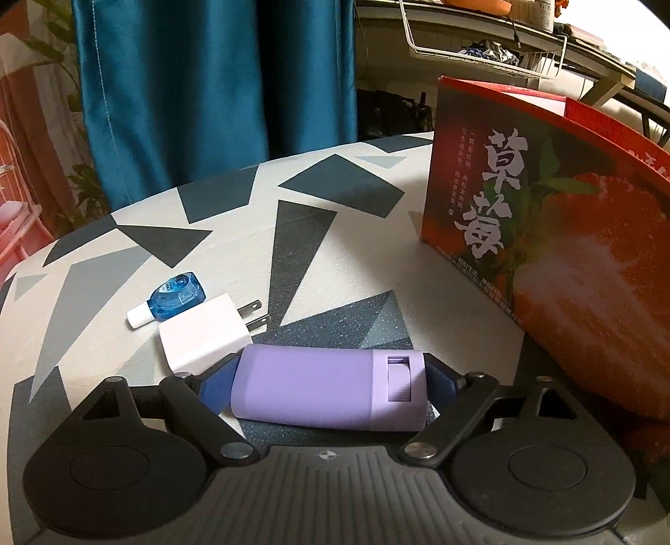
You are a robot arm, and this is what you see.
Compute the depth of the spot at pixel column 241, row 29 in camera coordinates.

Roughly 10.1 inches.

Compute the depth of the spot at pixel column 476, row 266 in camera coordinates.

Roughly 7.7 inches.

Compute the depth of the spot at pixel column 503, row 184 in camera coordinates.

Roughly 5.9 inches.

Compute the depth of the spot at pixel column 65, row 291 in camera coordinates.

Roughly 8.3 inches.

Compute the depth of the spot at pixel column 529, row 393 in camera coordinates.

Roughly 3.1 inches.

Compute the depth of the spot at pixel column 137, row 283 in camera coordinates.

Roughly 8.5 inches.

